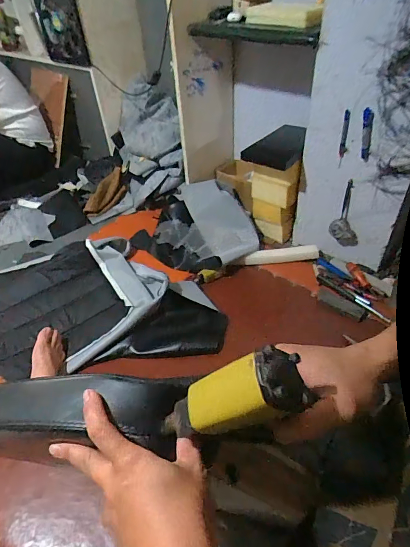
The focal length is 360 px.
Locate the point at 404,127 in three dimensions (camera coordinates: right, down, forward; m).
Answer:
(0.546, -0.398, 0.975)

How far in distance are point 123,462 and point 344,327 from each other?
88.0 centimetres

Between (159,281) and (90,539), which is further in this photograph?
(159,281)

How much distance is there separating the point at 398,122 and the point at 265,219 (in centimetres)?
51.7

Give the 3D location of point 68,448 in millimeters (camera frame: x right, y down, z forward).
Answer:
(-133, 170, 346)

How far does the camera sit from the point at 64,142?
167.1 cm

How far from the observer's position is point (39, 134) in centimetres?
155.2

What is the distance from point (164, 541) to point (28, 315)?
2.979 feet

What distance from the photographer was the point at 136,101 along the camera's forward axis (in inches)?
60.88

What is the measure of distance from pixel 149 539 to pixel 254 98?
59.01 inches

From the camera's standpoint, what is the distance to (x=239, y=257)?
123.2cm

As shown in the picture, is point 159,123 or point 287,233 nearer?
point 287,233

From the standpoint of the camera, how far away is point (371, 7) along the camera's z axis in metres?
0.916

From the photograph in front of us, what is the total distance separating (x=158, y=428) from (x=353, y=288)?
0.954m

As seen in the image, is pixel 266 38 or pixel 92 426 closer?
pixel 92 426

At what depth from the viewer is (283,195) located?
4.074 feet

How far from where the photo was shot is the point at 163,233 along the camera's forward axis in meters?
1.316

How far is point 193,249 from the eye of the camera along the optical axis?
4.139ft

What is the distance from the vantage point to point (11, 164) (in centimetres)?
157.1

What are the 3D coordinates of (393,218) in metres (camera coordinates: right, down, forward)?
(0.598, -0.174, 1.130)

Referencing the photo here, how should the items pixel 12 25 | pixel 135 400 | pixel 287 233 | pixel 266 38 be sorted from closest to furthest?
pixel 135 400
pixel 266 38
pixel 287 233
pixel 12 25

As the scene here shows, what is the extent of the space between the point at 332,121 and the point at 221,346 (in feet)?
2.441

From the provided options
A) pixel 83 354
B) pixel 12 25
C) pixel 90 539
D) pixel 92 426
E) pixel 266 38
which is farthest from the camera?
pixel 12 25
